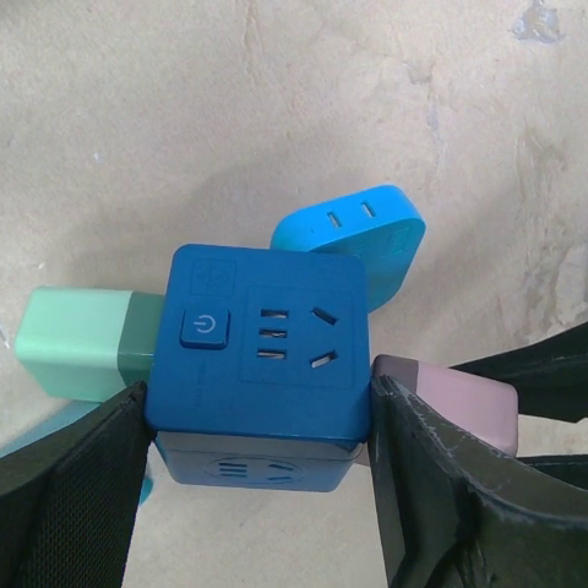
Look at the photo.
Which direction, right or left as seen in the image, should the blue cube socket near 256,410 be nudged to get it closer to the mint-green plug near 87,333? left
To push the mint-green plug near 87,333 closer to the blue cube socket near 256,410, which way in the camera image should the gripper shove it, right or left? right
